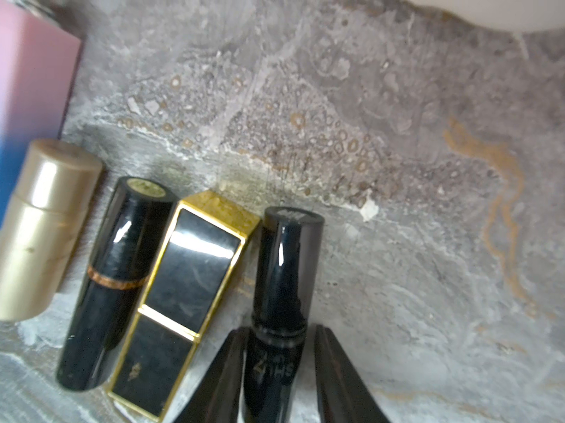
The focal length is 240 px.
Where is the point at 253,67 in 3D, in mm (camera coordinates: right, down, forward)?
(-10, -47, 81)

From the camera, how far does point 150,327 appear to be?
7.9 centimetres

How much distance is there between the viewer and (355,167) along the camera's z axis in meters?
0.084

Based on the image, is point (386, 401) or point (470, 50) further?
point (386, 401)

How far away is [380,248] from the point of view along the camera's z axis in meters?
0.089

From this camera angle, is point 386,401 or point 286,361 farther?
point 386,401

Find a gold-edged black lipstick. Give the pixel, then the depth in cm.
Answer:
(191, 278), 7.5 cm

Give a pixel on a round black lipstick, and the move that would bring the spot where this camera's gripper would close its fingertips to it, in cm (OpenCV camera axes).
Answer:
(286, 263), offset (0.1, -3.5, -2.2)

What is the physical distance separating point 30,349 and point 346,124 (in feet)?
0.559

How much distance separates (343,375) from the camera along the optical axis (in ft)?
0.224

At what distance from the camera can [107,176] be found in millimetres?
93

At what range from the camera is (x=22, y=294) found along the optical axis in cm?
8.8

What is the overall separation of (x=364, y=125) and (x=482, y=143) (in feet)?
0.130

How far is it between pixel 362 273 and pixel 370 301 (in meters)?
0.011

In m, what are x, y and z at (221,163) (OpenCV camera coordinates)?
(-0.023, -0.017, 0.088)

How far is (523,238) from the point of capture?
3.31 inches

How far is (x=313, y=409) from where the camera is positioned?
4.11 inches

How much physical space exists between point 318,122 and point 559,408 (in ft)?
0.461
